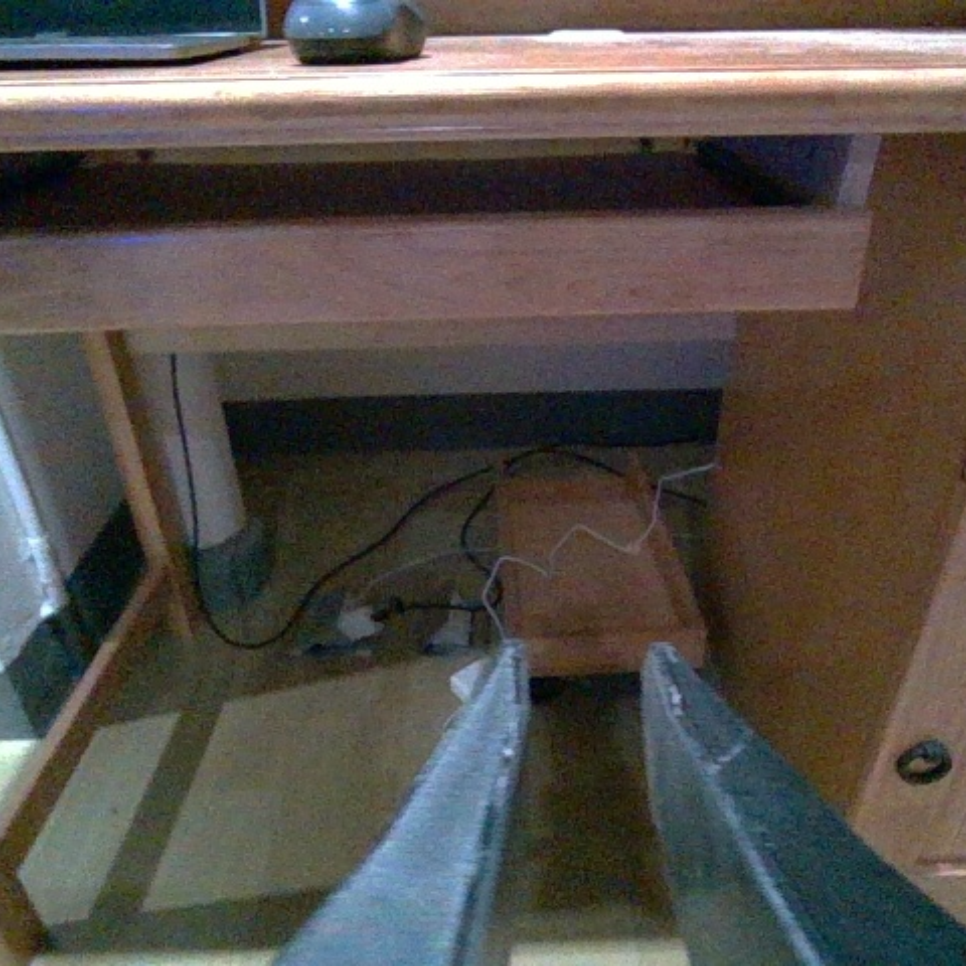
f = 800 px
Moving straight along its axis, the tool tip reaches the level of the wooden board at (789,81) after 30cm.
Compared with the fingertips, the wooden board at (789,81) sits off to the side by 11cm to the right.
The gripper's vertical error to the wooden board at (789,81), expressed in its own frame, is 5cm up.
